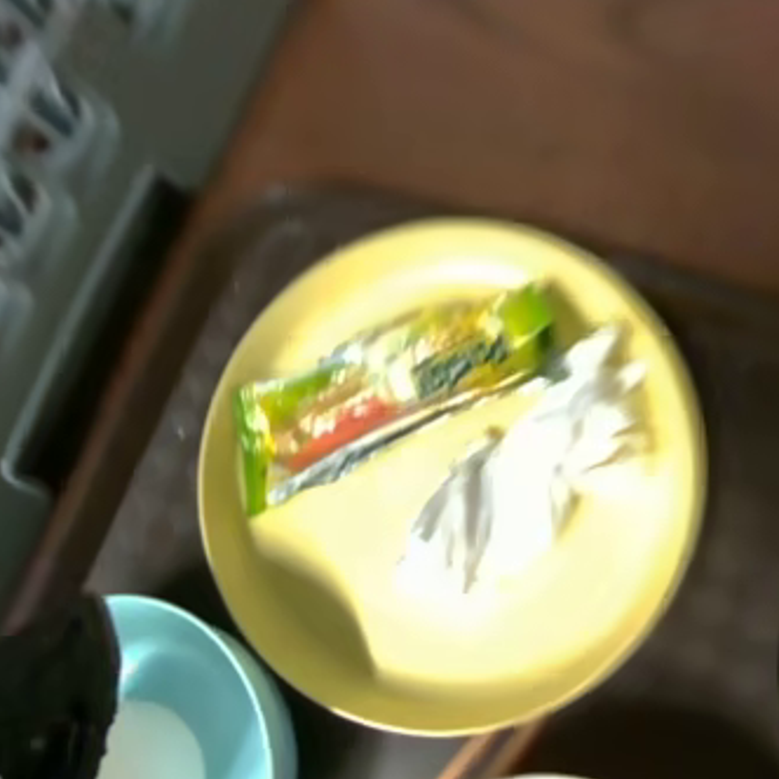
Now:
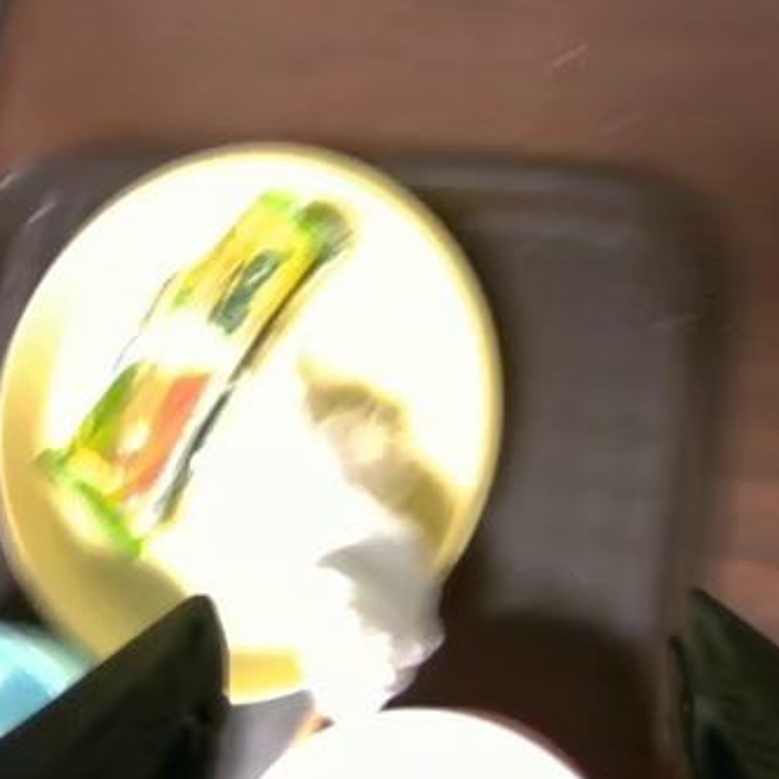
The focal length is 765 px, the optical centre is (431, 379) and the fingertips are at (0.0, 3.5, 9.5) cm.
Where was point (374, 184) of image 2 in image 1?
[609, 284]
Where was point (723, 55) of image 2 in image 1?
out of view
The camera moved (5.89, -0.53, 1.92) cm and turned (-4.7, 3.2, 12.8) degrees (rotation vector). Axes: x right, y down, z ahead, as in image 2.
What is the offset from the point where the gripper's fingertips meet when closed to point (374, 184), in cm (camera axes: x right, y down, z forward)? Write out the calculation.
Same point in image 1: (609, 284)
Lens distortion: small
Without the rotation = (609, 284) rotated by (4.7, -3.2, -12.8) degrees = (535, 189)
Disparity in x = 535 - 374 = 161 px
Pixels from centre = 535 - 431 = 104 px
Depth = (focal length * move right - pixels from centre * move ahead) / disparity = (765 * 5.89 - 104 * 1.92) / 161 = (4505.85 - 199.68) / 161 = 4306.17 / 161 = 26.7 cm
Right of the camera = (x - centre x) * depth / focal length = (374 - 431) * 26.7 / 765 = -2.0 cm
Down from the camera = (y - centre y) * depth / focal length = (184 - 379) * 26.7 / 765 = -6.8 cm
From the fingertips = (right, down, depth) - fingertips = (-2.0, -6.8, 26.7) - (0.0, 3.5, 9.5) = (-2.0, -10.3, 17.2) cm
Between the fingers? no
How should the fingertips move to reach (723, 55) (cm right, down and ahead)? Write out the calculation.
Same point in image 1: out of view, so can't triangulate
Depth ≈ 25.9 cm
Right of the camera ≈ 10.0 cm
Down from the camera ≈ -11.1 cm
From the fingertips = (right, down, depth) - fingertips = (10.0, -11.1, 25.9) - (0.0, 3.5, 9.5) = (10.0, -14.6, 16.4) cm
Between the fingers? no
